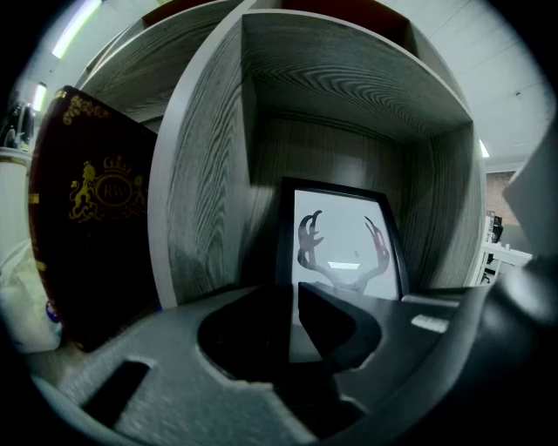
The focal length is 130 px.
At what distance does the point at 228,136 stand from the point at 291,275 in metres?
0.120

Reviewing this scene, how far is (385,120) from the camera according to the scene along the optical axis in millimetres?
117

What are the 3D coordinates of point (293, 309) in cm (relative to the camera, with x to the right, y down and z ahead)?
(0.8, 7.5, 9.8)

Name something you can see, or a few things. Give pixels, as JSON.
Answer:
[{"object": "gold crest", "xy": [87, 218]}]

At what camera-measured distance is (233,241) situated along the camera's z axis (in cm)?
11.8

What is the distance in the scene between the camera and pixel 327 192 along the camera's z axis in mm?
146

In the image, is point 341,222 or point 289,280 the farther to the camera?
point 341,222

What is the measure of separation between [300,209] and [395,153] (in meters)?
0.200

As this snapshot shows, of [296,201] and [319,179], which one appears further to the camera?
[319,179]

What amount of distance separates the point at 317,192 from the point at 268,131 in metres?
0.106

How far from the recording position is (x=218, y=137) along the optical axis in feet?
0.206

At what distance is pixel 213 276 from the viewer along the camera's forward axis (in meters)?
0.076

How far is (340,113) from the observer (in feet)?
0.425

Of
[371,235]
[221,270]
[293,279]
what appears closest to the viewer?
[221,270]

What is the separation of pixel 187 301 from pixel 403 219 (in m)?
0.279

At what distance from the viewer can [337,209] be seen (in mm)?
140

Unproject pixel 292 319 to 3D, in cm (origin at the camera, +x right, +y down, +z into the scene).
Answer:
(0.8, 8.2, 9.4)

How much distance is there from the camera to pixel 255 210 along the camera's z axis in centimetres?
16.6
